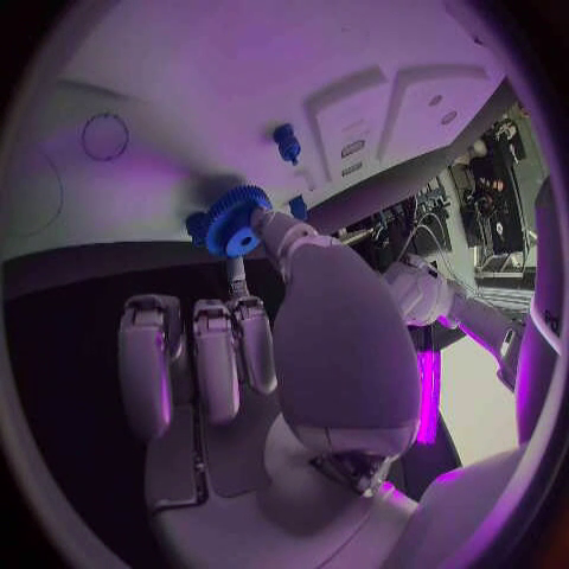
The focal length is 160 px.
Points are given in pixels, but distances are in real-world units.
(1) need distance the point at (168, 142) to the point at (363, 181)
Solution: About 25.9 cm apart.
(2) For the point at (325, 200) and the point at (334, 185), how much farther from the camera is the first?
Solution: Estimated 4.7 cm.
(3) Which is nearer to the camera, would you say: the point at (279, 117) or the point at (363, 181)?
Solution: The point at (279, 117), I think.
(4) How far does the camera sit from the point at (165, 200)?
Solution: Its depth is about 9.5 cm.
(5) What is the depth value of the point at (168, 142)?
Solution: Roughly 5.9 cm.
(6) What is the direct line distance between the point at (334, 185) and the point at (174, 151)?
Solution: Approximately 19.2 cm.
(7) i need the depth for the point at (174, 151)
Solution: Depth: 6.6 cm.
